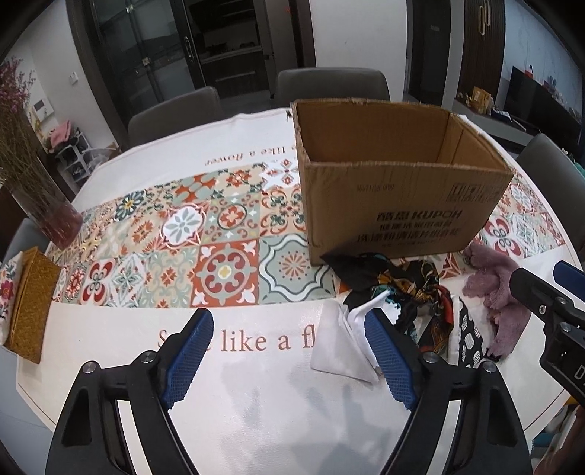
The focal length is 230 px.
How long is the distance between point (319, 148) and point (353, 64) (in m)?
1.305

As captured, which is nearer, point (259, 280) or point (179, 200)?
point (259, 280)

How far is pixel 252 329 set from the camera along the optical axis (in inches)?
9.70

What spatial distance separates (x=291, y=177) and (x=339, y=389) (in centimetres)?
34.1

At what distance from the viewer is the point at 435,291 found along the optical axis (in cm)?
20.4

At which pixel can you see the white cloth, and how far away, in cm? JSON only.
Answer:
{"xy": [341, 345], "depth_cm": 22.3}

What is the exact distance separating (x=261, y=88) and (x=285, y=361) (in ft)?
11.719

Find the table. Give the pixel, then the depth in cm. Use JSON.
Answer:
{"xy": [254, 407], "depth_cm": 19.0}

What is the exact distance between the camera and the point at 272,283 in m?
0.280

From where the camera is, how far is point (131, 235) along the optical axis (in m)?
0.370

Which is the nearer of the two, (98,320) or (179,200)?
(98,320)

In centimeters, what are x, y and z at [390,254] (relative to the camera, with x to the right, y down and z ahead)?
(12.4, 2.1, 26.9)

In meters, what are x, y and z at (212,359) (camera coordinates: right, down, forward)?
(-0.093, 0.140, 0.225)

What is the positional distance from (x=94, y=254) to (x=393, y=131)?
1.971 ft

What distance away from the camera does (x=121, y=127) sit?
131.1cm

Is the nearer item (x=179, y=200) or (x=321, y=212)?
(x=321, y=212)

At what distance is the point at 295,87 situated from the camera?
62.3 cm

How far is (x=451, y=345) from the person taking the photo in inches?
6.42

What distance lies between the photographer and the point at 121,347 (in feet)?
0.768
